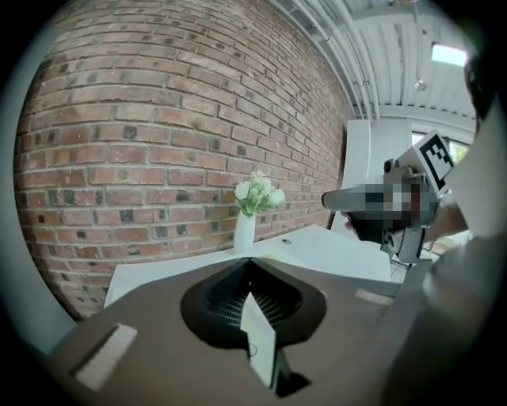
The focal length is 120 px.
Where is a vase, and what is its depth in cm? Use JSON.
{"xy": [245, 224], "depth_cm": 41.6}
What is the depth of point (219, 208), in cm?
43.2
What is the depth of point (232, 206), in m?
0.465
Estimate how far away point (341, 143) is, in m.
1.145
